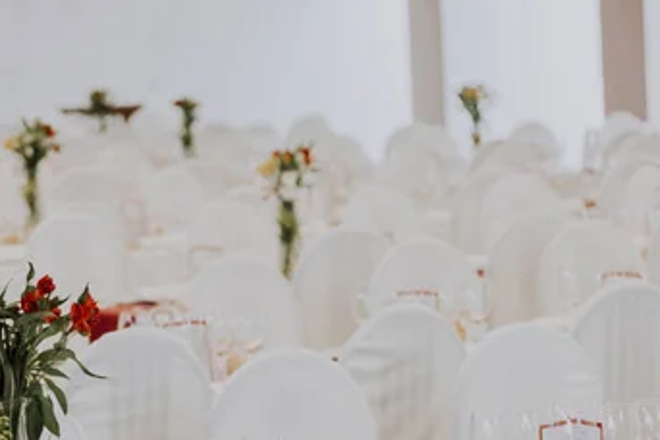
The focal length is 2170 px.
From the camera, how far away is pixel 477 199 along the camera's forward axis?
1084 cm

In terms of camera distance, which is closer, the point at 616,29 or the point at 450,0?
the point at 616,29

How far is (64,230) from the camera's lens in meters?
9.04

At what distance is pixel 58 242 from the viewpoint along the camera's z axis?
29.6ft

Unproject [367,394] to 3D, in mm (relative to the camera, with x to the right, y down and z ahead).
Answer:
(101, 467, 5801)

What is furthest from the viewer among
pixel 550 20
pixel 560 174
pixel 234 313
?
pixel 550 20

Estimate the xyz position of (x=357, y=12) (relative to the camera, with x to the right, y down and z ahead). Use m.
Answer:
(0.30, -2.23, 23.40)

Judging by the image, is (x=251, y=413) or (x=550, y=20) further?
(x=550, y=20)

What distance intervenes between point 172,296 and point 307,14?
15.4m

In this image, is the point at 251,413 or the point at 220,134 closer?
the point at 251,413

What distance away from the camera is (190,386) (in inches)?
216

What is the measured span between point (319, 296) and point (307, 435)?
3374 mm

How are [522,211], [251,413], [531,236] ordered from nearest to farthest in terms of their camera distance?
[251,413], [531,236], [522,211]

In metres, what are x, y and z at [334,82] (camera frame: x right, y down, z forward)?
(0.05, -1.48, 23.38)

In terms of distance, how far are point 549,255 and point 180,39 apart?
15388 millimetres

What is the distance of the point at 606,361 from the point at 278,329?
1.43 metres

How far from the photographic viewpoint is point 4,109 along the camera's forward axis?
22394mm

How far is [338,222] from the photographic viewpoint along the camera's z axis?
11.4 m

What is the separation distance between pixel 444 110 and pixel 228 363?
15.0 meters

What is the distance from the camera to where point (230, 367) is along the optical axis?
21.4 feet

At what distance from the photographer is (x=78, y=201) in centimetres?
1121

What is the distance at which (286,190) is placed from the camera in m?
8.49

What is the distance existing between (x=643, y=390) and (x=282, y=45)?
17.5 m
